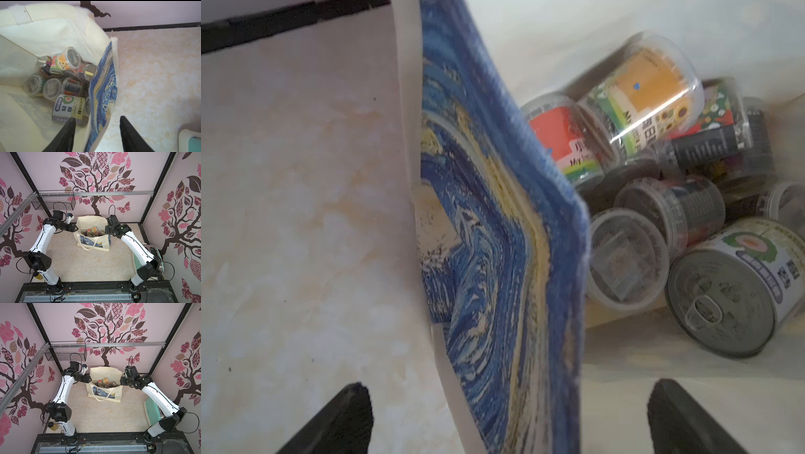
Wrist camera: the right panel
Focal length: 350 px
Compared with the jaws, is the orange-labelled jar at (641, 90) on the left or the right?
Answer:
right
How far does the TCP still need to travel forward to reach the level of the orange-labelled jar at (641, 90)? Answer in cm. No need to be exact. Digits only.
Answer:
17
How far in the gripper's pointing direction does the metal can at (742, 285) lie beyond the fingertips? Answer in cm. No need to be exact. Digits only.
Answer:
13
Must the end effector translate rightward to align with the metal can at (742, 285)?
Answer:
Yes
